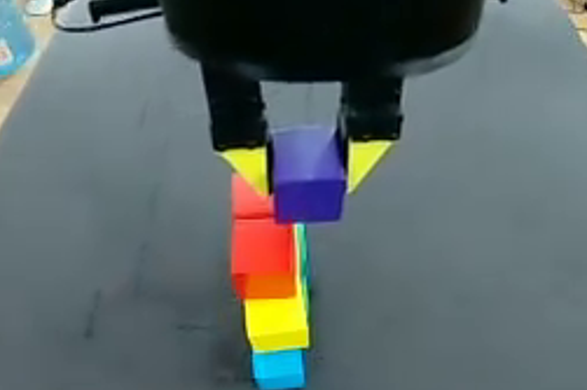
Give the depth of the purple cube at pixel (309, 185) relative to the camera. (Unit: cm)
20.7
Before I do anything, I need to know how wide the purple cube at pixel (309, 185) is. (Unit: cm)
3.1
